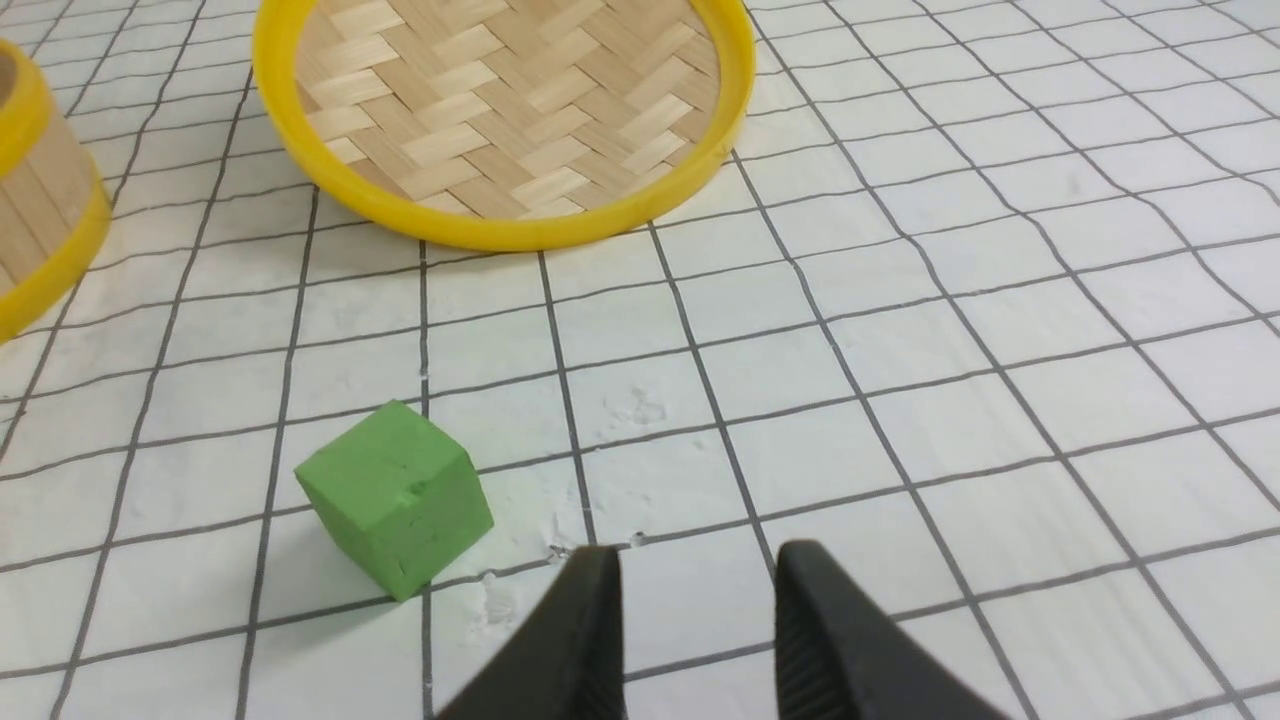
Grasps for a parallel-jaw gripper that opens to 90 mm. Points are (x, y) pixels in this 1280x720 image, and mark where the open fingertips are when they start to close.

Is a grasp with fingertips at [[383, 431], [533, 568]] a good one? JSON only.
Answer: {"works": true}

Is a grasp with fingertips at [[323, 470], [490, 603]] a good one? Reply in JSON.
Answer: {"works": true}

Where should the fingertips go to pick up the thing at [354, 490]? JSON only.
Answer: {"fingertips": [[335, 647], [466, 434]]}

